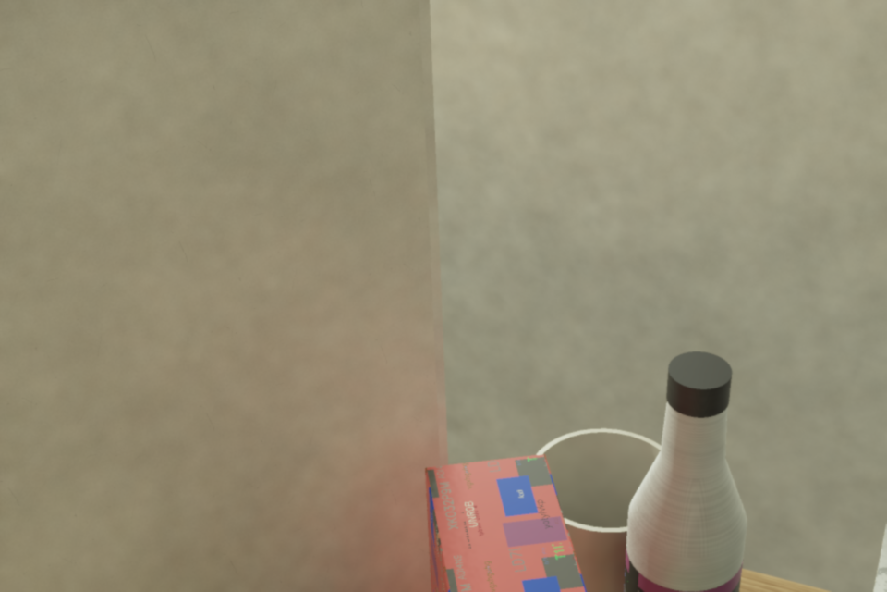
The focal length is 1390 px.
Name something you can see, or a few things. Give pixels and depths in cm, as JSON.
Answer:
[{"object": "bottle", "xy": [689, 491], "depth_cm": 67.9}]

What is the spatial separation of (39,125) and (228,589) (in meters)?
0.271

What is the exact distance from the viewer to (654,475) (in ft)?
2.273

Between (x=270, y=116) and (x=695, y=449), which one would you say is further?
(x=695, y=449)

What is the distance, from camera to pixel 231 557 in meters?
0.680

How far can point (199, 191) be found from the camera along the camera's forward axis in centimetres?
57.4

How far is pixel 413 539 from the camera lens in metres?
0.746

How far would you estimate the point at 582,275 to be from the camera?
116.6 centimetres

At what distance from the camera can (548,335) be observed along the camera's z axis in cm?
121.5

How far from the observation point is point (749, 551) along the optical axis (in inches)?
49.37

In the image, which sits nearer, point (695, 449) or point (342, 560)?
point (695, 449)

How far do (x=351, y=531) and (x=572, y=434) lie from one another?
0.176 m

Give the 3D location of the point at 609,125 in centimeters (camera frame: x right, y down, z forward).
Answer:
(12.9, -13.2, 108.2)

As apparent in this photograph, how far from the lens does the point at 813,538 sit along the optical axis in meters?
1.217

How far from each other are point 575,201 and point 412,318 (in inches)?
19.03

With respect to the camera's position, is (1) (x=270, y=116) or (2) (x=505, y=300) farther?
(2) (x=505, y=300)

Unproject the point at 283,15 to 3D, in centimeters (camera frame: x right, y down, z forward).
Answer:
(-6.4, -11.2, 55.7)

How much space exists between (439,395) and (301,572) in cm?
11.5
